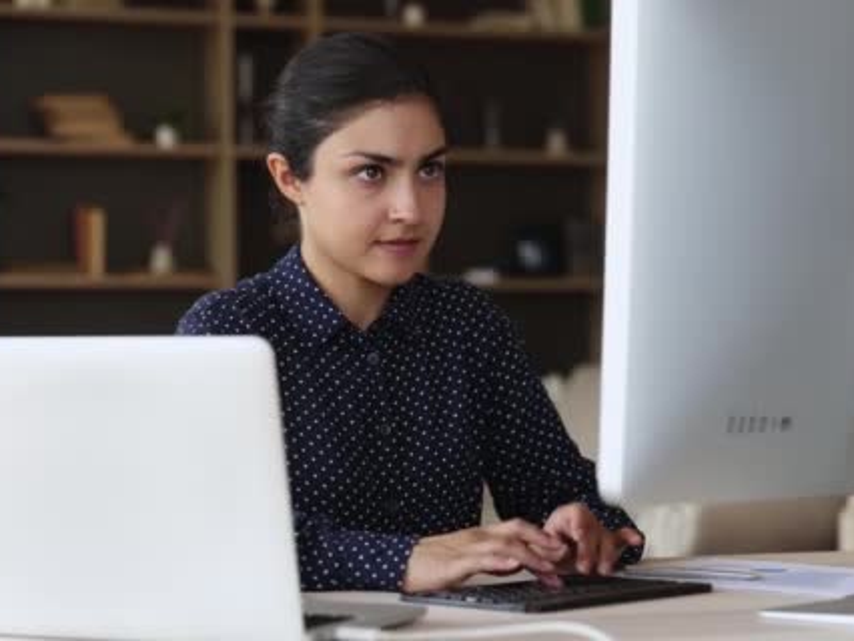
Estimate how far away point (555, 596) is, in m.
1.78
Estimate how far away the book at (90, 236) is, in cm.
568.4
